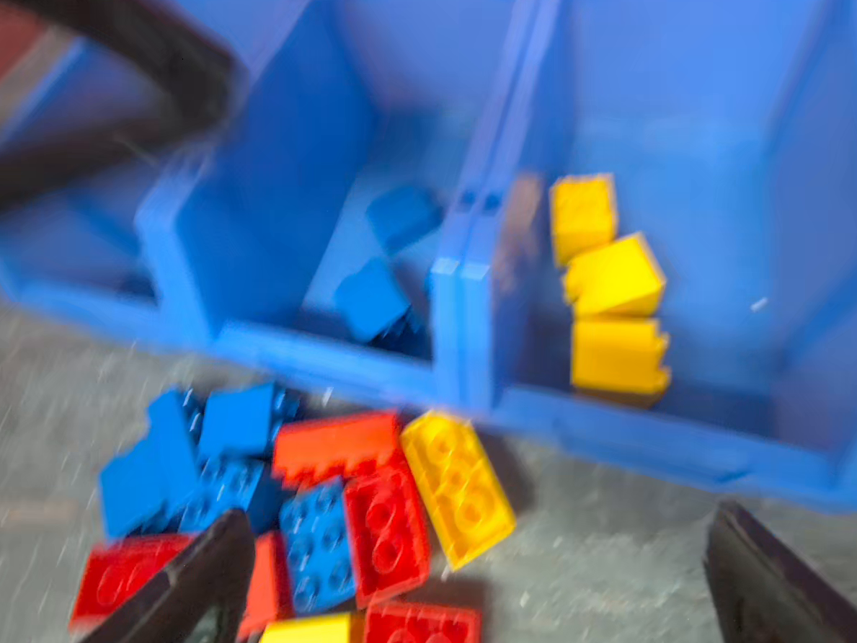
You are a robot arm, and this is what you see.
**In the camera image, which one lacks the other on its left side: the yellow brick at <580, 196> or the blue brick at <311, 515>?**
The blue brick.

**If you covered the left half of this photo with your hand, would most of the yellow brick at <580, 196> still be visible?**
Yes.

